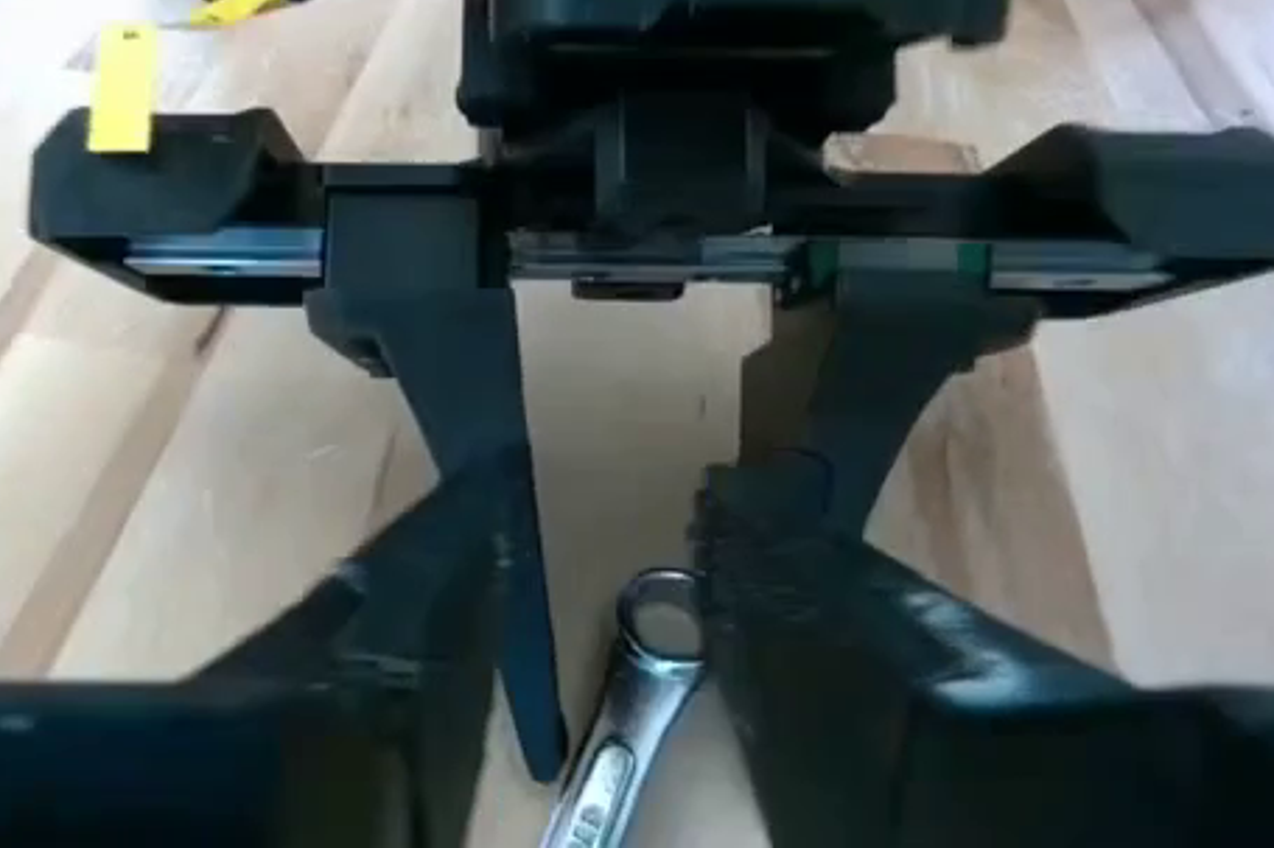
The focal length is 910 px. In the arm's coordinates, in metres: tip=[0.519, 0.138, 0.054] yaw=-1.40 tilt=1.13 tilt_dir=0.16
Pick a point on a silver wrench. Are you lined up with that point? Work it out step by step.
Silver wrench: at (623, 678)
Where the gripper would land if lowered straight down: (575, 699)
Gap right in the picture ≈ 0.009 m
Gap up in the picture ≈ 0.003 m
Picture right, in the arm's axes = (cos(yaw), sin(yaw)) = (cos(-1.40), sin(-1.40)) = (0.170, -0.985)
Picture up, in the arm's axes = (-sin(yaw), cos(yaw)) = (0.985, 0.170)
Move = gap right * picture right + gap up * picture up = 0.009 * (0.170, -0.985) + 0.003 * (0.985, 0.170) = (0.004, -0.008) m
Target = tip + move = (0.519, 0.138) + (0.004, -0.008) = (0.523, 0.130) m
Distance to move = sqrt(0.004^2 + (-0.008)^2) = 0.009 m
Lined up (within 0.02 m)? 0.009 < 0.02, so yes
